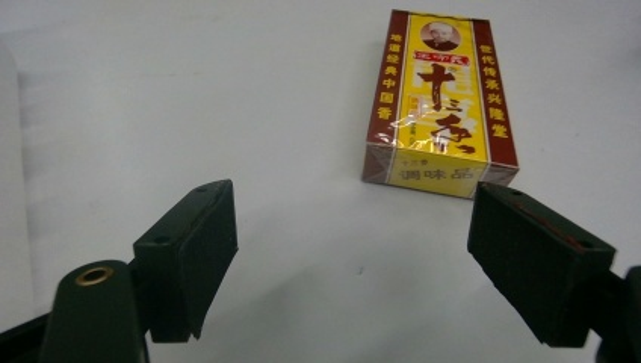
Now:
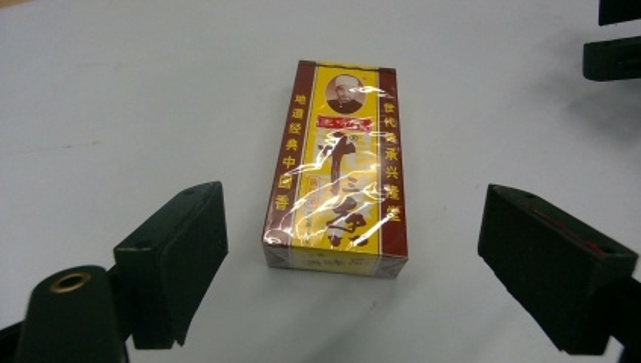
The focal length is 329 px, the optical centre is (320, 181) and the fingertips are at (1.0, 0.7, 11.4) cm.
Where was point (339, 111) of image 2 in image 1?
[435, 48]
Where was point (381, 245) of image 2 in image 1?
[489, 155]
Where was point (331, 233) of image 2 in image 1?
[437, 141]
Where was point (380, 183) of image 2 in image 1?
[482, 106]
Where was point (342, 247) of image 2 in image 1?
[448, 153]
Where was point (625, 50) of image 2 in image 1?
out of view
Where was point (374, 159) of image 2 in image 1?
[474, 87]
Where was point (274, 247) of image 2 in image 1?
[378, 148]
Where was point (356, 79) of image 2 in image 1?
[449, 26]
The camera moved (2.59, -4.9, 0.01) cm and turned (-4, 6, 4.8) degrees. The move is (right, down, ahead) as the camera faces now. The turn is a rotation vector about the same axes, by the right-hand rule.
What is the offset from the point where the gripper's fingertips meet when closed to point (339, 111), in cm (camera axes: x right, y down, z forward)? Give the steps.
Same point in image 1: (435, 48)
Lens distortion: small
Corrected for the turn = (435, 48) rotated by (4, -6, -4.8) degrees = (388, 17)
Shift in y = 17 - 111 = -94 px
Pixels from centre = 17 - 181 = -164 px
Depth = (focal length * move down - pixels from centre * move ahead) / shift = (329 * (-4.9) - (-164) * 0.01) / (-94) = (-1612.1 - (-1.64)) / (-94) = -1610.46 / (-94) = 17.1 cm
Right of the camera = (x - centre x) * depth / focal length = (339 - 320) * 17.1 / 329 = 1.0 cm
Down from the camera = (y - centre y) * depth / focal length = (111 - 181) * 17.1 / 329 = -3.6 cm
Offset = (right, down, depth) - fingertips = (1.0, -3.6, 17.1) - (1.0, 0.7, 11.4) = (0.0, -4.3, 5.7) cm
Between the fingers? no
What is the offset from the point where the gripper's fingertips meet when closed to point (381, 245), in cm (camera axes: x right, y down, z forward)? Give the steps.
Same point in image 1: (489, 155)
Lens distortion: small
Corrected for the turn = (489, 155) rotated by (4, -6, -4.8) degrees = (445, 121)
Shift in y = 121 - 245 = -124 px
Pixels from centre = 121 - 181 = -60 px
Depth = (focal length * move down - pixels from centre * move ahead) / shift = (329 * (-4.9) - (-60) * 0.01) / (-124) = (-1612.1 - (-0.6)) / (-124) = -1611.5 / (-124) = 13.0 cm
Right of the camera = (x - centre x) * depth / focal length = (381 - 320) * 13.0 / 329 = 2.4 cm
Down from the camera = (y - centre y) * depth / focal length = (245 - 181) * 13.0 / 329 = 2.5 cm
Offset = (right, down, depth) - fingertips = (2.4, 2.5, 13.0) - (1.0, 0.7, 11.4) = (1.4, 1.8, 1.6) cm
Between the fingers? no
